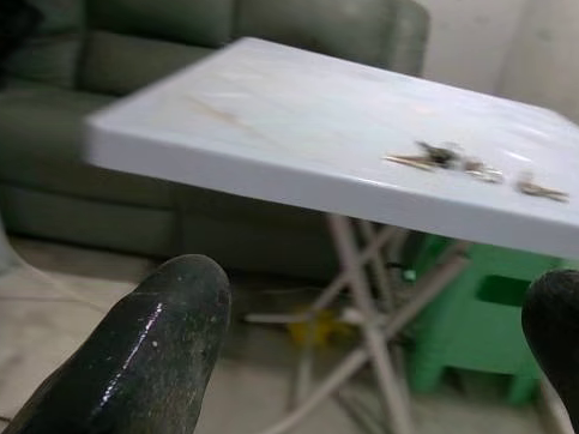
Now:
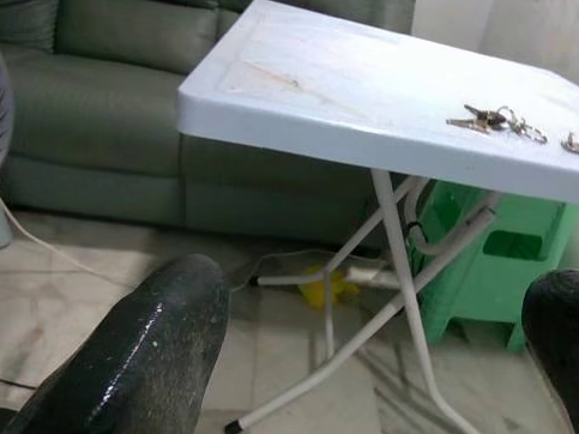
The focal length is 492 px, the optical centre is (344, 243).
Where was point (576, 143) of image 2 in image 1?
[535, 184]
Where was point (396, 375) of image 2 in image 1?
[379, 426]
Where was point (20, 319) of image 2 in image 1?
[2, 346]
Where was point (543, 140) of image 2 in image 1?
[498, 181]
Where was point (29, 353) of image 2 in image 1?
[3, 381]
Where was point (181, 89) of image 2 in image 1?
[91, 120]
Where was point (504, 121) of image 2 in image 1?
[456, 159]
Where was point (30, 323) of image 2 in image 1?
[11, 350]
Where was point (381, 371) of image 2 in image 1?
[363, 419]
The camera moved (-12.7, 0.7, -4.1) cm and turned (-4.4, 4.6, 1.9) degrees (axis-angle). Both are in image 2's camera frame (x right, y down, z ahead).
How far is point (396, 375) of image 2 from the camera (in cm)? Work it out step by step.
In image 1: (379, 426)
Lens distortion: small
Corrected for the turn = (379, 426) rotated by (4.4, -4.6, -1.9) degrees = (344, 383)
Disparity in x = 344 - 396 = -52 px
Pixels from centre = 344 - 344 = 0 px
Depth = (focal length * move right - pixels from centre * move ahead) / disparity = (492 * (-12.7) - 0 * (-4.1)) / (-52) = (-6248.4 - 0) / (-52) = -6248.4 / (-52) = 120.2 cm
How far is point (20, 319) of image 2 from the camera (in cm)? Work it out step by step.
In image 1: (2, 346)
Lens distortion: small
Corrected for the turn = (2, 346) rotated by (4.4, -4.6, -1.9) degrees = (-51, 325)
Disparity in x = -51 - 20 = -71 px
Pixels from centre = -51 - 344 = -395 px
Depth = (focal length * move right - pixels from centre * move ahead) / disparity = (492 * (-12.7) - (-395) * (-4.1)) / (-71) = (-6248.4 - 1619.5) / (-71) = -7867.9 / (-71) = 110.8 cm
